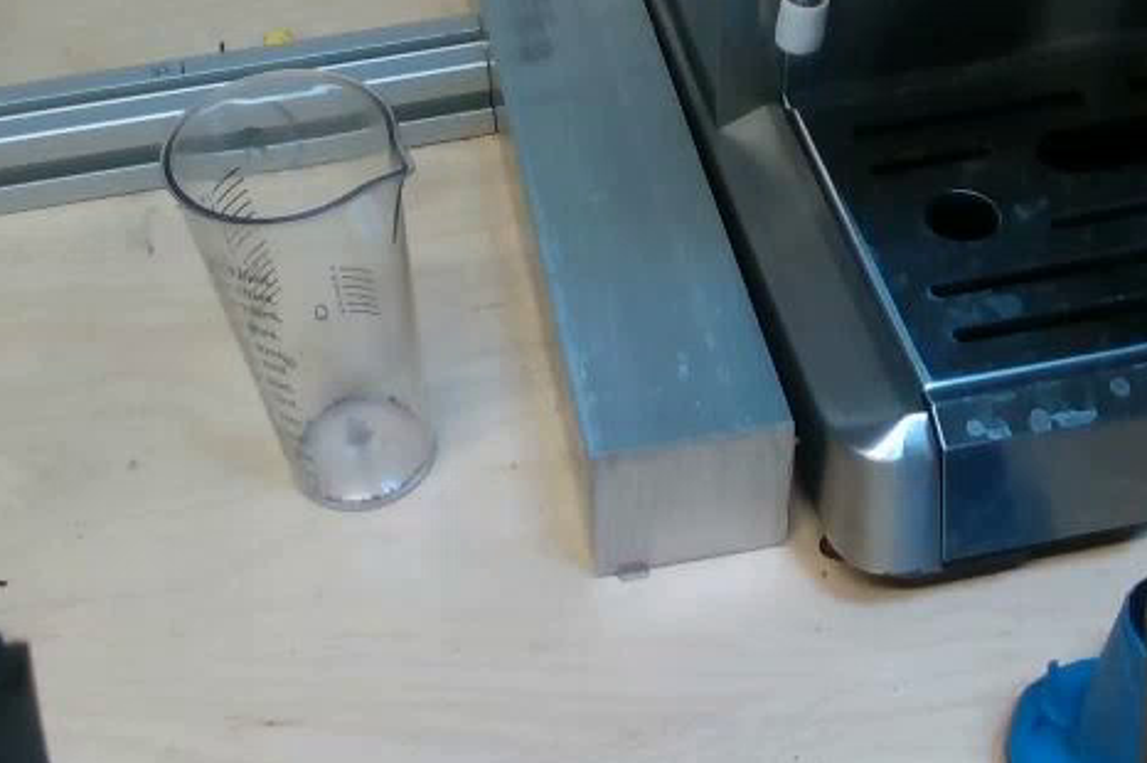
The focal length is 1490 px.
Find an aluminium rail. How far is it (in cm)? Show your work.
Pixel: (121, 124)
Edge pixels: (107, 71), (127, 193)
Apparent size = √((127 - 107)² + (193 - 71)²) = 124 px
Physical size ≈ 4.0 cm
Distance from the camera = focal length × physical size / apparent size = 1490 × 4.0 / 124 = 48.1 cm
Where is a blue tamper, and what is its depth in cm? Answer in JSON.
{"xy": [1071, 747], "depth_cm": 32.9}
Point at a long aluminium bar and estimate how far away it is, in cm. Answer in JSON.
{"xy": [626, 220], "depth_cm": 40.5}
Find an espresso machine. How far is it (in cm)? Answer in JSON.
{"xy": [1057, 47], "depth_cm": 43.0}
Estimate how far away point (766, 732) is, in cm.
35.9
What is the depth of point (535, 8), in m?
0.472
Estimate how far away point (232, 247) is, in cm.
32.8
